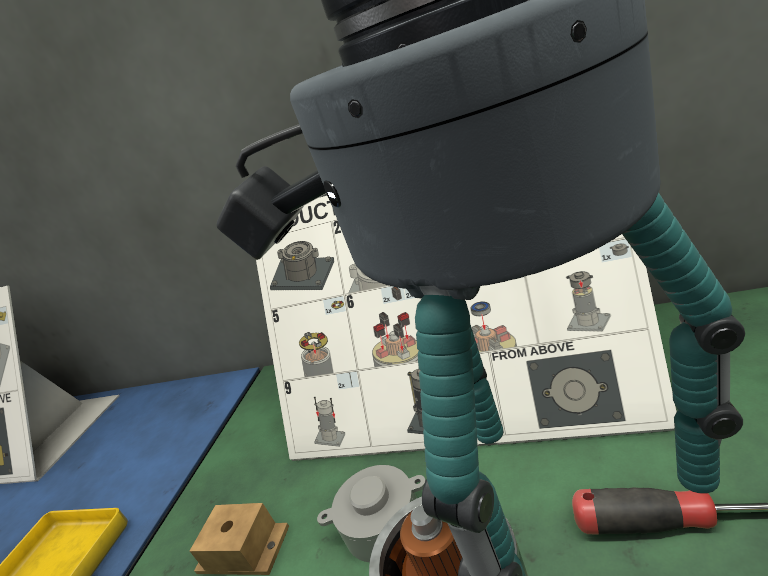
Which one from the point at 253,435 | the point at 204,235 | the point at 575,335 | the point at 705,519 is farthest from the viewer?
the point at 204,235

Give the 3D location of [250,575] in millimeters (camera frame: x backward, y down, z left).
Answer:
(-484, 279, 130)

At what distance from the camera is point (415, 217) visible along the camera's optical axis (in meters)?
0.124

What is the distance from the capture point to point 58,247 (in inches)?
31.48

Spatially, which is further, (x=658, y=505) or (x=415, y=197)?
(x=658, y=505)

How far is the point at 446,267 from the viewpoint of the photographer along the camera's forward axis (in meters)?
0.128

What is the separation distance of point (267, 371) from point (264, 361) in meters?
0.024

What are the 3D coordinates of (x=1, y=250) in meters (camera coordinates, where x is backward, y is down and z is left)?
(-0.829, -0.062, 0.637)

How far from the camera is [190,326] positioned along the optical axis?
827 millimetres

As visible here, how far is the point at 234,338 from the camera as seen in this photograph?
82.0 centimetres

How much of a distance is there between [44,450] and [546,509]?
812mm

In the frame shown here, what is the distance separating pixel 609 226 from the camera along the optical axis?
12.4 centimetres

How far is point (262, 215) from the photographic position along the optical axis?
18.0cm

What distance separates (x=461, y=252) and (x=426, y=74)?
1.66 inches

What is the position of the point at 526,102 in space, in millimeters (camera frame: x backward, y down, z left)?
(-106, -40, -30)

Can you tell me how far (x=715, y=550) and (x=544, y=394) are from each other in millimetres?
179

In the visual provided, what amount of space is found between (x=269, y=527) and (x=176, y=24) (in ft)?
1.884

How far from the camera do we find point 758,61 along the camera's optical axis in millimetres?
487

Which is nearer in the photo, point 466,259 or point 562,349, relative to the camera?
point 466,259

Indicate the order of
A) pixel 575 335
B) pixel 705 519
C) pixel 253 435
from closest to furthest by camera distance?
pixel 705 519 < pixel 575 335 < pixel 253 435

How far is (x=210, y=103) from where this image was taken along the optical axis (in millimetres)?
625

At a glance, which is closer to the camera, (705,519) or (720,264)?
(705,519)

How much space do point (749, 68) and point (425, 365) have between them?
1.801ft
